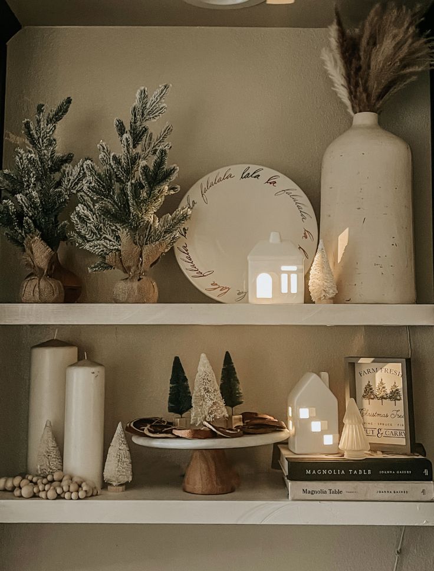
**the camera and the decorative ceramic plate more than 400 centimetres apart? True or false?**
False

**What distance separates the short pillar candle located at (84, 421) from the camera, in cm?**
169

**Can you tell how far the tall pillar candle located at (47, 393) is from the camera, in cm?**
174

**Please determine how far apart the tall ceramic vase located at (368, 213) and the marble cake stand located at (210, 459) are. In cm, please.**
51

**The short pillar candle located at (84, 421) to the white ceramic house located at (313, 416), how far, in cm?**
40

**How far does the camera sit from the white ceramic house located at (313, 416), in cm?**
170

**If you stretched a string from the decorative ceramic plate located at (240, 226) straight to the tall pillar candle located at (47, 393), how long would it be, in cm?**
47

